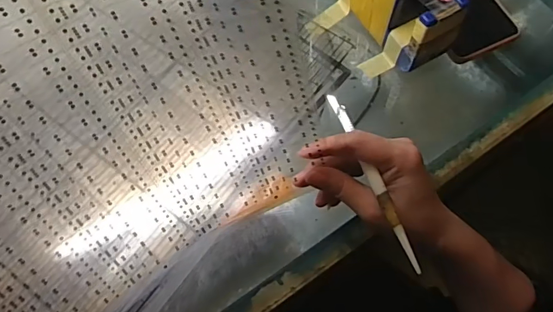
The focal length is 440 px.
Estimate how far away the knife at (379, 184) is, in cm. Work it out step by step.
Opposite edges: (332, 95), (421, 273)
Actual size across the line of sight ≈ 15.3 cm
Size in the image = sqrt((421 - 332)^2 + (273 - 95)^2) = 199 px
Distance = focal length * actual size / size in the image = 440 * 15.3 / 199 = 33.8 cm
